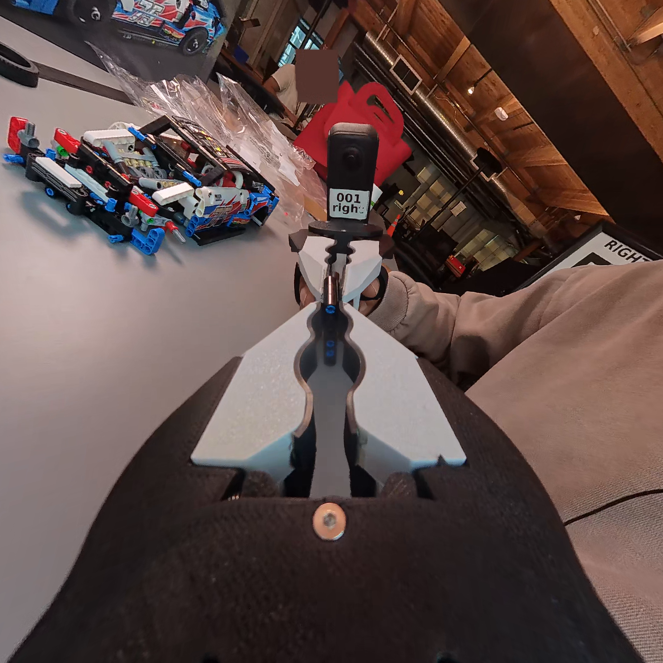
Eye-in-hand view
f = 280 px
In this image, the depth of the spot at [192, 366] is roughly 18.4 centimeters.
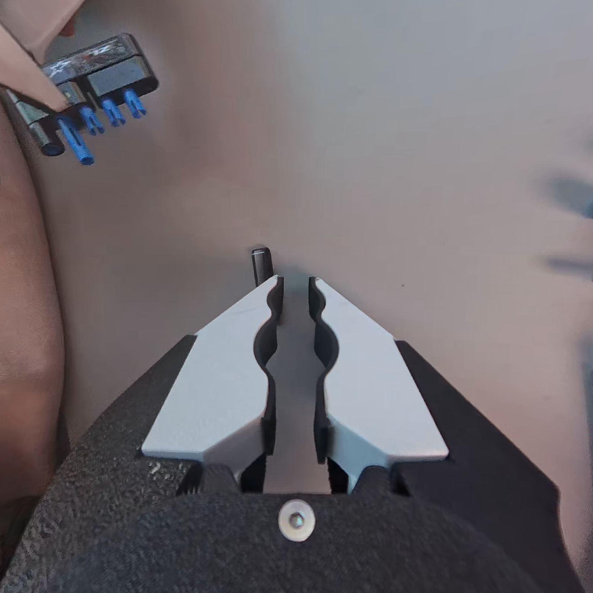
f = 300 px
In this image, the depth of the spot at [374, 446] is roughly 6.3 centimeters.
